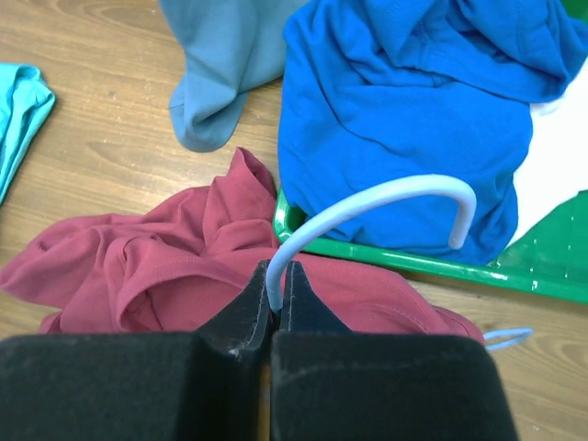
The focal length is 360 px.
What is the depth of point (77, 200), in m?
0.362
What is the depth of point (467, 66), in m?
0.297
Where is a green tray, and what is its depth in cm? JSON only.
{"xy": [546, 264], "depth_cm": 30.1}
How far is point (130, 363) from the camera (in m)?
0.033
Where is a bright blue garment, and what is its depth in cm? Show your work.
Location: (402, 87)
Edges: (281, 117), (531, 133)
Apparent size = √((531 − 281)² + (133 − 117)²) = 251 px
Real size ≈ 20.3 cm
Depth = focal length × real size / apparent size = 360 × 20.3 / 251 = 29.1 cm
